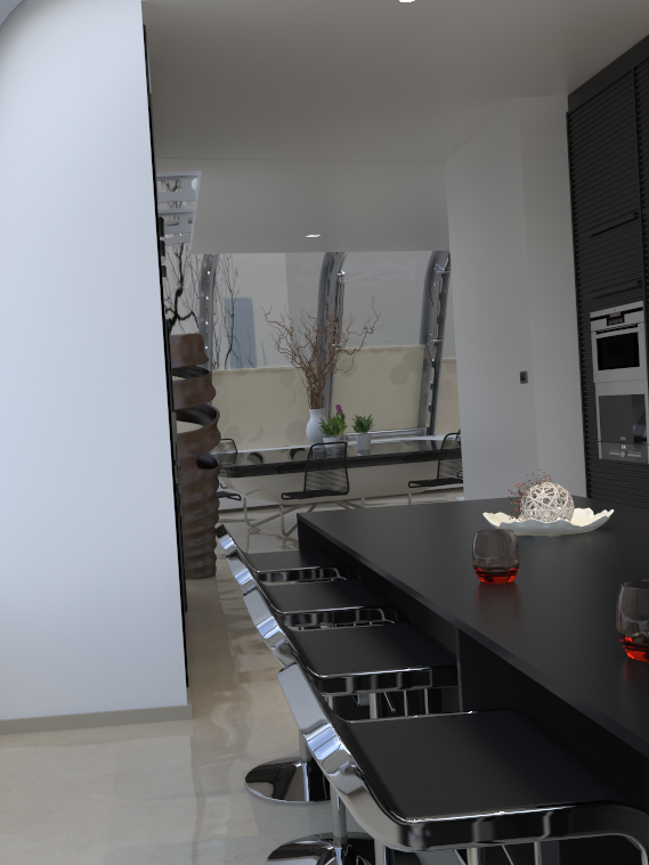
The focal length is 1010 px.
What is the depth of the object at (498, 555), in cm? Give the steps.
Edges: (495, 528), (495, 583)
Actual span ≈ 11.4 cm
Apparent span = 583 − 528 = 55 px
Distance from the camera = focal length × actual span / apparent span = 1010 × 11.4 / 55 = 209.3 cm
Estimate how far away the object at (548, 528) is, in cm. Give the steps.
Edges: (485, 518), (612, 513)
Actual span ≈ 35.5 cm
Apparent span = √((612 − 485)² + (518 − 513)²) = 127 px
Distance from the camera = focal length × actual span / apparent span = 1010 × 35.5 / 127 = 282.3 cm
